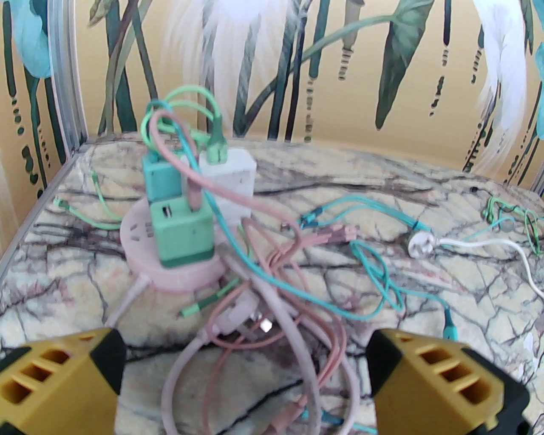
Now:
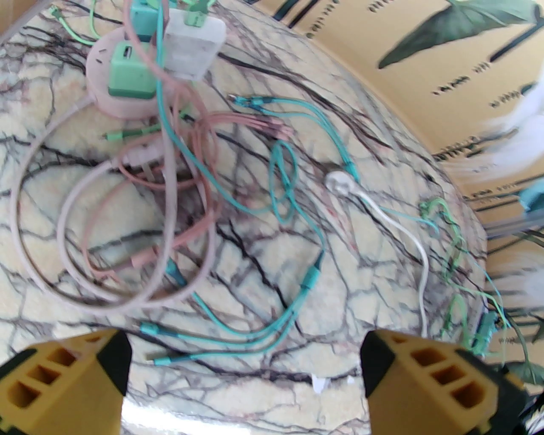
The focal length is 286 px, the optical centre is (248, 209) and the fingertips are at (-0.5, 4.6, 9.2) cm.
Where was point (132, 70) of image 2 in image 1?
[181, 228]
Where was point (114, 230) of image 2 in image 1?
[235, 406]
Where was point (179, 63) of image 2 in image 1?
[224, 206]
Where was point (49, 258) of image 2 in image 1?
out of view
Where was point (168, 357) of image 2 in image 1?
out of view
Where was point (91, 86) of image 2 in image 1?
[140, 266]
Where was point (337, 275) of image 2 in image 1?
[466, 322]
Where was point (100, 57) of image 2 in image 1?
[135, 234]
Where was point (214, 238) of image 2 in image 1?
[348, 362]
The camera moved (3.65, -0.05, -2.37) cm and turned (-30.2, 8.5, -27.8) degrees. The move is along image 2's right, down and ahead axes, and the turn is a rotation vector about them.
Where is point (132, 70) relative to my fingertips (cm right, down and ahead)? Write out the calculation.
Match in image 1: (181, 228)
Lens distortion: too large to triangulate
Depth by eye ~ 17.1 cm
Right of the camera ~ -8.3 cm
Down from the camera ~ -9.9 cm
From the fingertips = (right, down, depth) - fingertips = (-8.3, -9.9, 17.1) - (-0.5, 4.6, 9.2) = (-7.8, -14.5, 7.9) cm
Would closing now pinch that exact spot? no
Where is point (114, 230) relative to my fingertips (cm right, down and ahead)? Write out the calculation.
Match in image 1: (235, 406)
Lens distortion: small
Without the rotation = (235, 406) rotated by (30.2, -8.5, 27.8) degrees = (153, 205)
Shift in x = 153 - 114 = 39 px
Pixels from centre = 153 - 248 = -95 px
Depth = (focal length * move right - pixels from centre * move ahead) / shift = (286 * 3.65 - (-95) * (-2.37)) / 39 = (1043.9 - 225.15) / 39 = 818.75 / 39 = 21.0 cm
Right of the camera ~ -10.9 cm
Down from the camera ~ 1.7 cm
From the fingertips = (right, down, depth) - fingertips = (-10.9, 1.7, 21.0) - (-0.5, 4.6, 9.2) = (-10.4, -2.9, 11.8) cm
Would closing now pinch that exact spot? no
